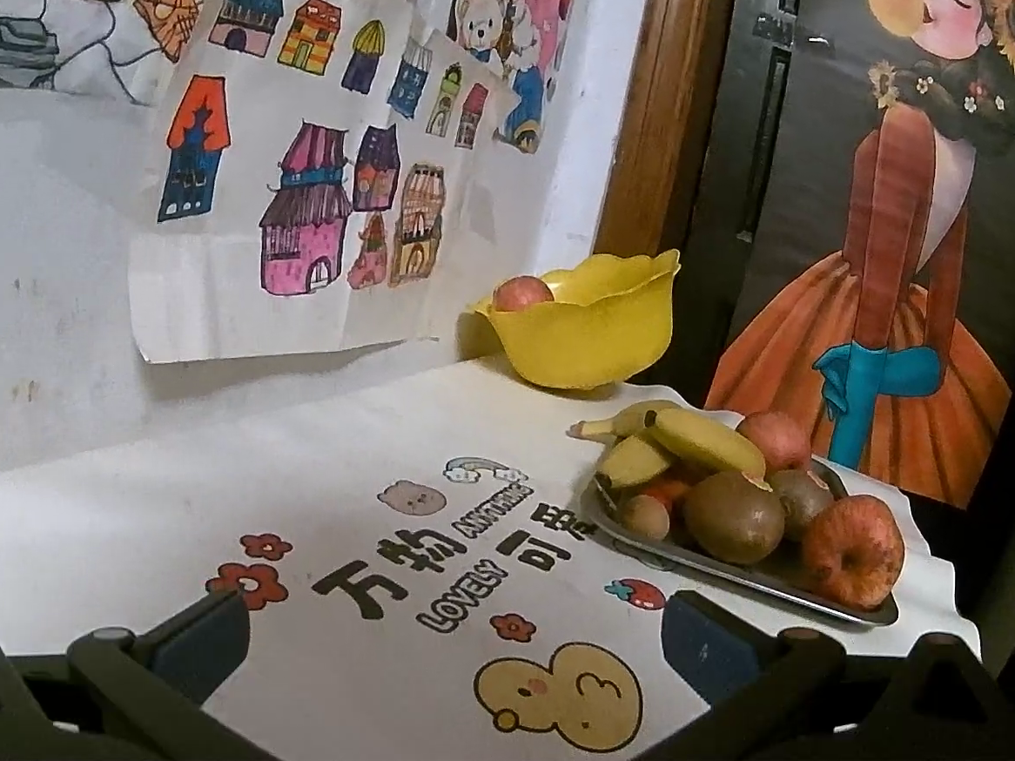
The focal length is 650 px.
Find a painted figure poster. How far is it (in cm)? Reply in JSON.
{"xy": [887, 304], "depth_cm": 84.8}
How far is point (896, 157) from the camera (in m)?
0.772
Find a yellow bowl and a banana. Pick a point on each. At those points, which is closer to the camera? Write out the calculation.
Yellow bowl: pixel (607, 327), depth: about 54.3 cm
Banana: pixel (689, 434), depth: about 35.4 cm
Depths: 35.4 < 54.3
Closer to the camera: banana
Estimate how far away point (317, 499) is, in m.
0.309
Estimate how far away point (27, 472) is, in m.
0.252
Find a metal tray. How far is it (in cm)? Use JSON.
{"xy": [766, 582], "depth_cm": 29.9}
